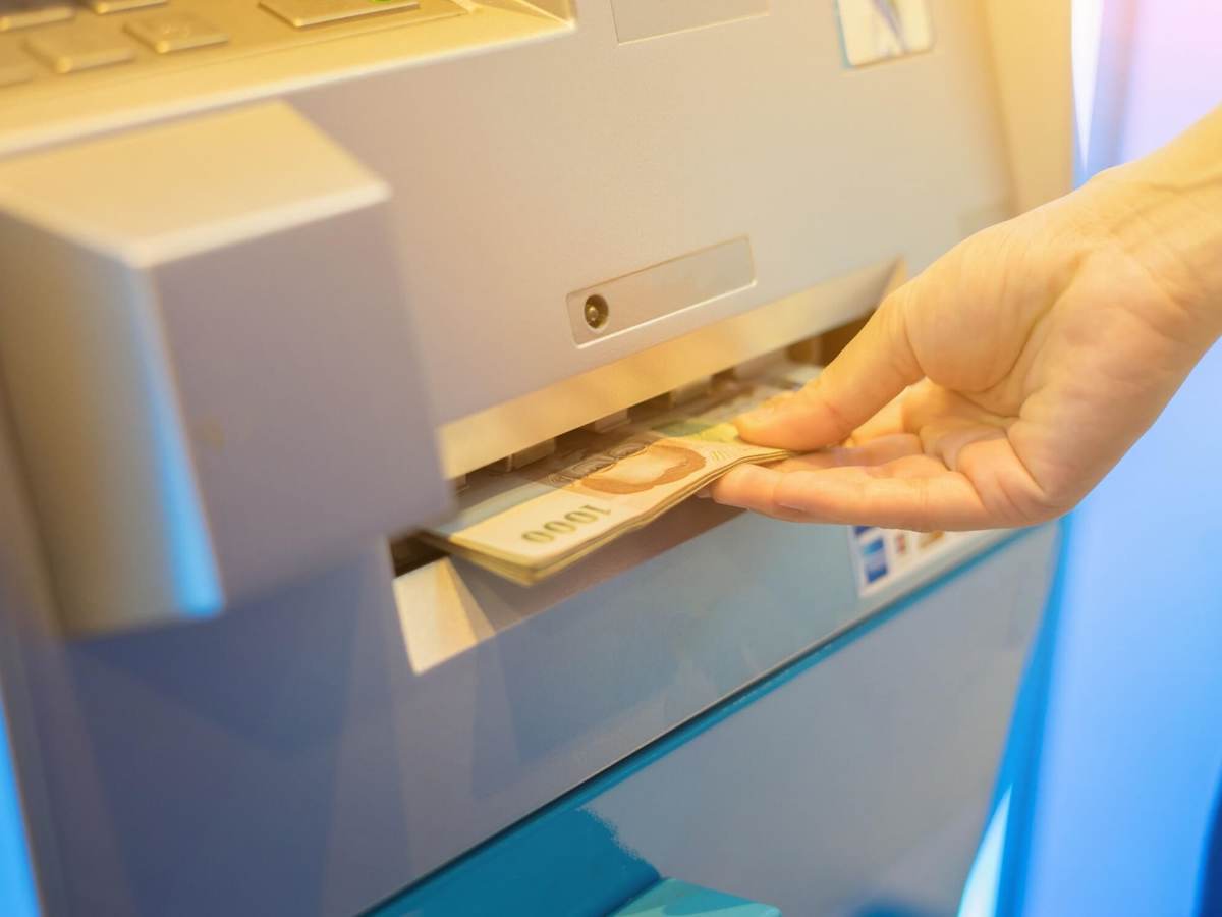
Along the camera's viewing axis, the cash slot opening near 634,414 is 63.6 cm out.
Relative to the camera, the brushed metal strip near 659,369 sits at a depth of 58.7 cm.
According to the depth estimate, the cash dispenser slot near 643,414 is 63.4 cm from the camera.
